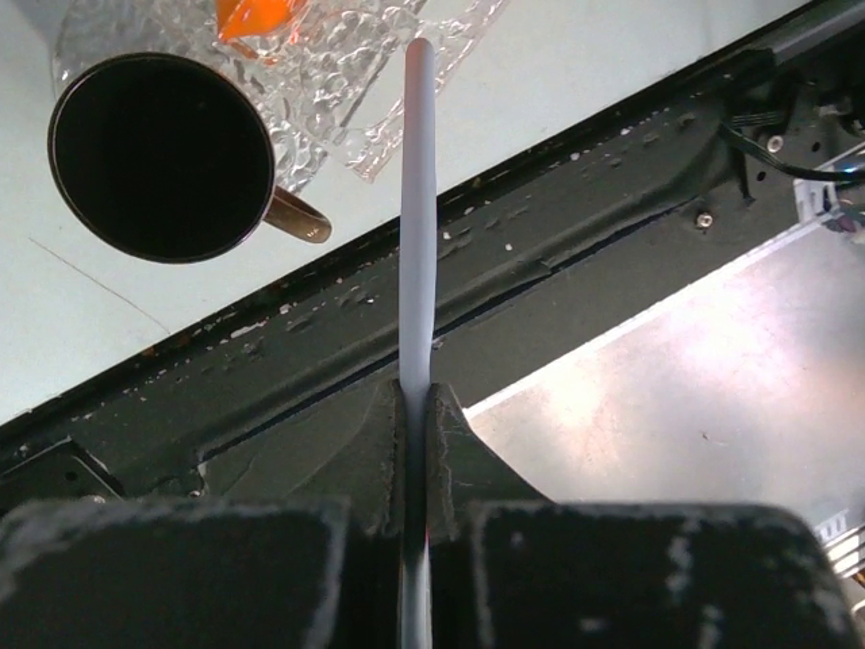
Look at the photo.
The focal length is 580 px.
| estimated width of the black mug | 6.6 cm |
